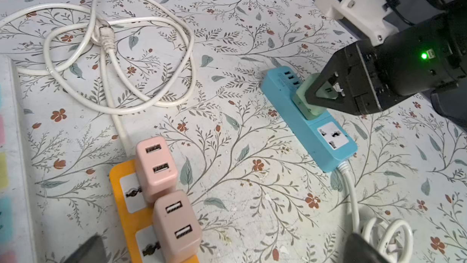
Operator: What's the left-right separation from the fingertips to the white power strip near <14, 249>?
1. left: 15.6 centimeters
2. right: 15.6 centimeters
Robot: 1
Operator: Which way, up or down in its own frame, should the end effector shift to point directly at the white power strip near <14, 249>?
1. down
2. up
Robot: 1
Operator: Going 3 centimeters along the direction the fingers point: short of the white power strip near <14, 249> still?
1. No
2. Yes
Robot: 2
